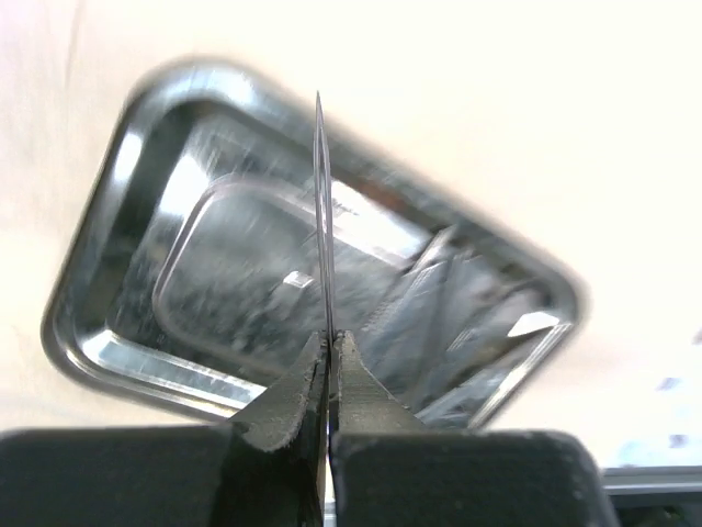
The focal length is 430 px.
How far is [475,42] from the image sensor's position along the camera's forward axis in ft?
0.60

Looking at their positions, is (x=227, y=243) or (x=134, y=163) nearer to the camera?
(x=134, y=163)

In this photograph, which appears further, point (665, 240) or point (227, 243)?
point (665, 240)

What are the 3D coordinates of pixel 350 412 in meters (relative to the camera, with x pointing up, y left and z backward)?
(-0.027, 0.001, -0.080)

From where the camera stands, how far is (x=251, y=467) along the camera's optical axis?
42mm

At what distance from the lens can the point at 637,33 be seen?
19.2 cm

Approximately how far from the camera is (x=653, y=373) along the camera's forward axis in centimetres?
29.9

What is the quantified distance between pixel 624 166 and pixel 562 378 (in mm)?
141

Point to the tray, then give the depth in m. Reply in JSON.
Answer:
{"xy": [77, 329], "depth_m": 0.210}

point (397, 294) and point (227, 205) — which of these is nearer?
point (227, 205)

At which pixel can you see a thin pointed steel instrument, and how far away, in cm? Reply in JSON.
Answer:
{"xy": [319, 210], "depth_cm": 20.4}

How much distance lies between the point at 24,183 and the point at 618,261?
30.3 cm

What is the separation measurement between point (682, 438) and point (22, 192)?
0.47 m

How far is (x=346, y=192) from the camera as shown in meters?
0.20

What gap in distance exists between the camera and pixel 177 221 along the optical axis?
0.20 metres

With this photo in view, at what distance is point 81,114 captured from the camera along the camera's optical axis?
0.560ft

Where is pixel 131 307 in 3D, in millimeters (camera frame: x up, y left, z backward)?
(-20, 112, -210)

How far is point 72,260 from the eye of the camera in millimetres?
195
